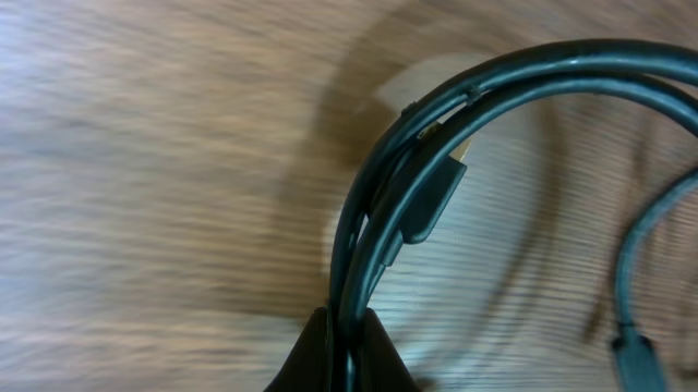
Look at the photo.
The metallic-tipped plug seen at (437, 191) lies ahead of the gripper tips, along the gripper axis, by 9 millimeters.
The vertical component of the metallic-tipped plug seen at (437, 191)'s offset from the gripper axis, in the wrist image, is 35 millimeters up.
